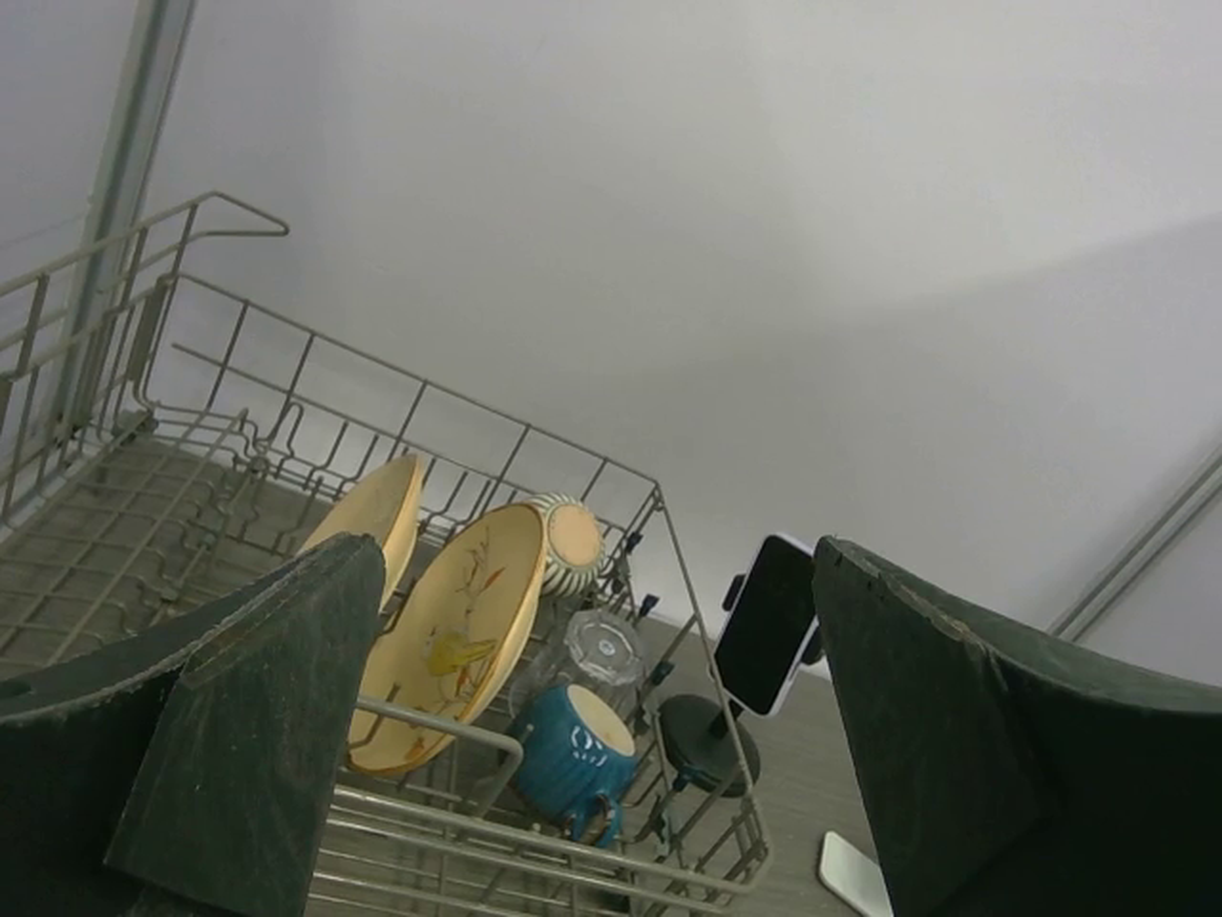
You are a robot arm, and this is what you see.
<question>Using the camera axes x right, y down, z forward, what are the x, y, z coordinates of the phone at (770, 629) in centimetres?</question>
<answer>(13.1, 13.9, 62.4)</answer>
